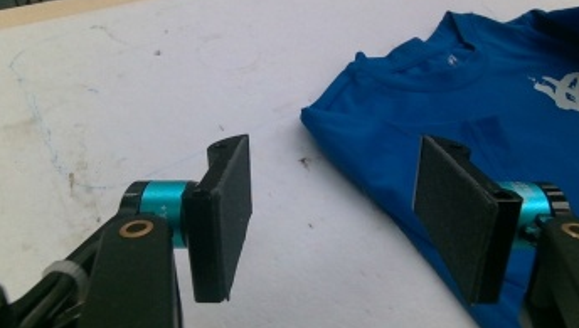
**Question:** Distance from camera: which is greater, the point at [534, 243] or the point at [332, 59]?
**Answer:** the point at [332, 59]

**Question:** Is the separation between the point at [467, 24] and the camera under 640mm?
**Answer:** yes

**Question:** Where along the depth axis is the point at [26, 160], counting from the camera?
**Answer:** around 209mm

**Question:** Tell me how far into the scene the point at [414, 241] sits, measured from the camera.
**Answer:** around 184mm

